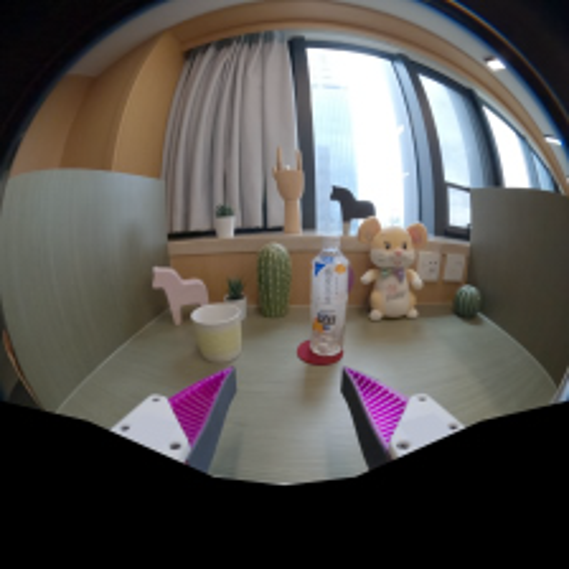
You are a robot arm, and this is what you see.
depth of the pale yellow-green cup at pixel (217, 326): 35.6 centimetres.
